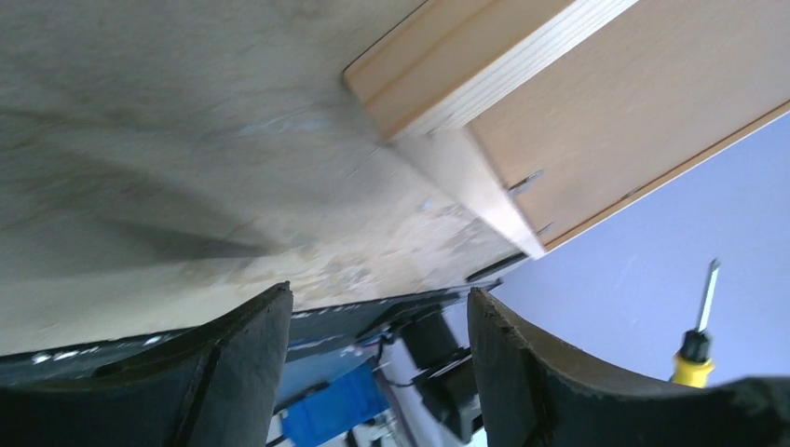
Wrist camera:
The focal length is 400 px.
- the yellow handle at pixel 687,372 sideways correction (centimetres): 18.3 right
- TCP to the yellow handle at pixel 687,372 along tool axis (centimetres): 1.4
